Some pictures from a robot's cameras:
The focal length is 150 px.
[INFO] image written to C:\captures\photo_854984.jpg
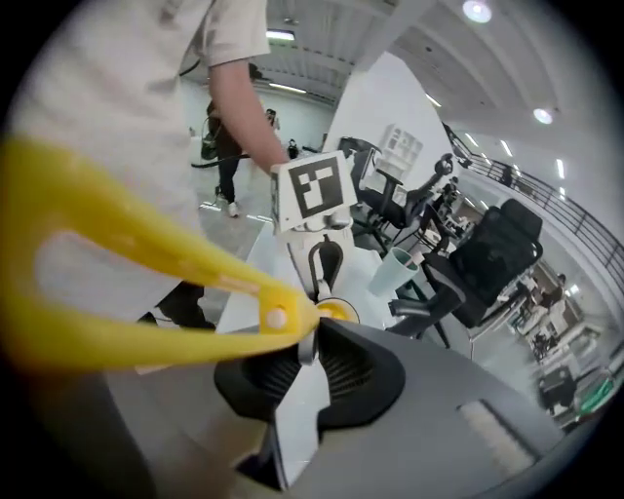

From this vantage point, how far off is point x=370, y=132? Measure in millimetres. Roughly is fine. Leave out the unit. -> 2572
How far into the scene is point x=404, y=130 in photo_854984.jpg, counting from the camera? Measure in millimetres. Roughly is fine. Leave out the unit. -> 2607
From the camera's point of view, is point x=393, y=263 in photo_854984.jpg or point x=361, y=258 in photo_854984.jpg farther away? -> point x=361, y=258 in photo_854984.jpg
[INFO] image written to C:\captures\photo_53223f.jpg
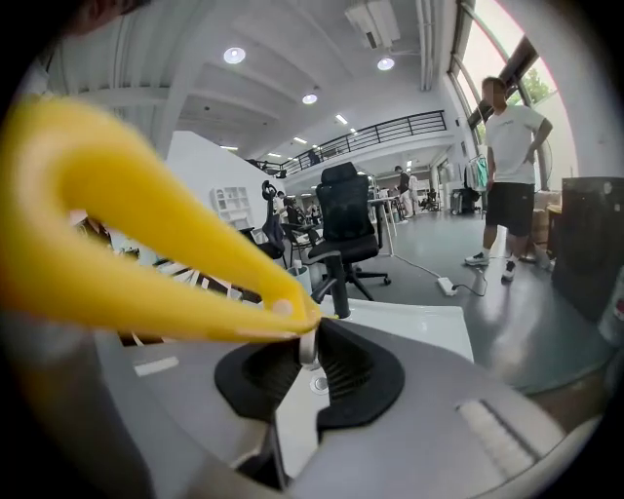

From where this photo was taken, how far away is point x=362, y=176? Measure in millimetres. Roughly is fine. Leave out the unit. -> 1218
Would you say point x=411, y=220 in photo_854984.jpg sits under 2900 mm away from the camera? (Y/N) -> Y
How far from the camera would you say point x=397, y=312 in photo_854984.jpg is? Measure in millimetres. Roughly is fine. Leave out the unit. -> 191
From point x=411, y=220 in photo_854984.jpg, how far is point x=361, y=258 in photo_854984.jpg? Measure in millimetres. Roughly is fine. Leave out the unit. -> 1122
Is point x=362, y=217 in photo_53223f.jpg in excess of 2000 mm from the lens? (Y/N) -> N
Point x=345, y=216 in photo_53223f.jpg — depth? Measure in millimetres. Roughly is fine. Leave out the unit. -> 1324
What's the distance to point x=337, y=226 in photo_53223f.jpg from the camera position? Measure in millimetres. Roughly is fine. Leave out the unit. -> 1370
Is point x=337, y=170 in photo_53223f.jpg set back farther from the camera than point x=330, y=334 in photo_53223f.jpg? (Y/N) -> Y
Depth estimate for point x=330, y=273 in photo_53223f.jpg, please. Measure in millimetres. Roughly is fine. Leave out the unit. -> 349
